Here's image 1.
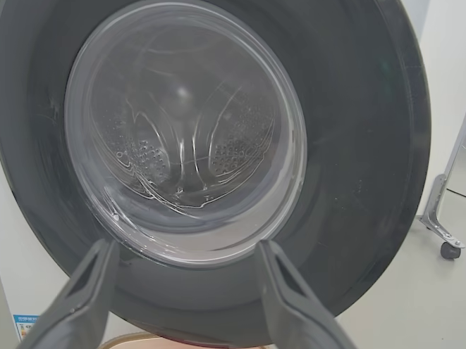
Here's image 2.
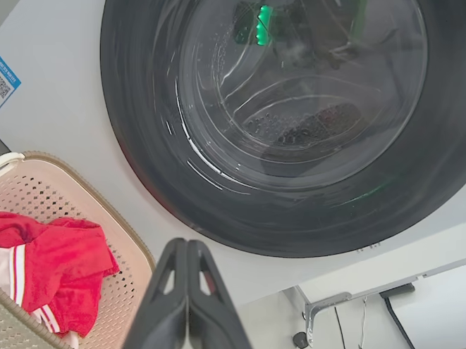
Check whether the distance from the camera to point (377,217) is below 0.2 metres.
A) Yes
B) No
B
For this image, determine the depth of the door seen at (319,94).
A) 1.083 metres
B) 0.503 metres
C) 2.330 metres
B
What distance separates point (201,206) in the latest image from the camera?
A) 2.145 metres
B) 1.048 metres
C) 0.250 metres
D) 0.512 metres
D
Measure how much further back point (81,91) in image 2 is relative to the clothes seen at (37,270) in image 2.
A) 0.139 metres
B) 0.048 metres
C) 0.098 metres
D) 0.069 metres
C
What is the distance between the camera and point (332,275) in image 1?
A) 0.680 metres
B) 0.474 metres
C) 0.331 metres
C
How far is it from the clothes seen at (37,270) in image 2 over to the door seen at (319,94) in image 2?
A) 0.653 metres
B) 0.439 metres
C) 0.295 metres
B
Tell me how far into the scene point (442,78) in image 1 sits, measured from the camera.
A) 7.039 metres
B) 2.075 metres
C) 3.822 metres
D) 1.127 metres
D
